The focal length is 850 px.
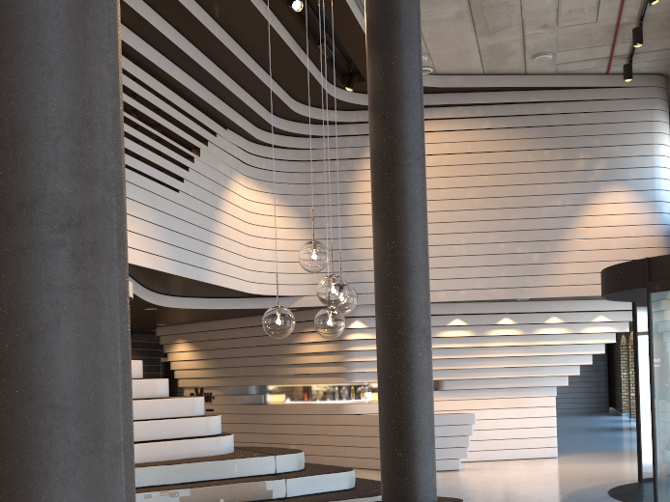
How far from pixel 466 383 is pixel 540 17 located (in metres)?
6.06

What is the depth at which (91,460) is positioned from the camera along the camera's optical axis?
1406 millimetres

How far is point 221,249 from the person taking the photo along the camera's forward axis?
12.0 m

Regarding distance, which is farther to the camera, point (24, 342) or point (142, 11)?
point (142, 11)

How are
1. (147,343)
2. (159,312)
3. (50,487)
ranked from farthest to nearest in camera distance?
(147,343), (159,312), (50,487)

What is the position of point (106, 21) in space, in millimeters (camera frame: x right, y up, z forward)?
(-411, 409, 1585)

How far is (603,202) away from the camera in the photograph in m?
13.8

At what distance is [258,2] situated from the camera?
10118 mm

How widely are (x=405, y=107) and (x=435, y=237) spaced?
26.4 ft

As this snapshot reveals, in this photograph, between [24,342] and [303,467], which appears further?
[303,467]

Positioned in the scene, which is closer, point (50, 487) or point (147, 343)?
point (50, 487)

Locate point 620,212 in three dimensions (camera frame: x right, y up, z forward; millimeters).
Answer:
(4446, 562, 13807)

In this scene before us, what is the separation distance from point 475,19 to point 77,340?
36.0ft

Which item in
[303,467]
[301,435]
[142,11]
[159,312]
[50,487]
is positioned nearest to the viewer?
[50,487]

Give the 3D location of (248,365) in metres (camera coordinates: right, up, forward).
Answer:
(-1.60, -2.12, 15.66)

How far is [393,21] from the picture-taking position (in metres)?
5.94

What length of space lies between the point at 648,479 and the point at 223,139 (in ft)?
24.8

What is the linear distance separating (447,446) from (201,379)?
18.0 ft

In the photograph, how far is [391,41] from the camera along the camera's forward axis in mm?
5924

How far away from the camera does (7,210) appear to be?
1.40 meters

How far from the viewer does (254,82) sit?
11.9 meters

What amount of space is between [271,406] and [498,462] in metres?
4.17

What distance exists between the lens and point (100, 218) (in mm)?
1497
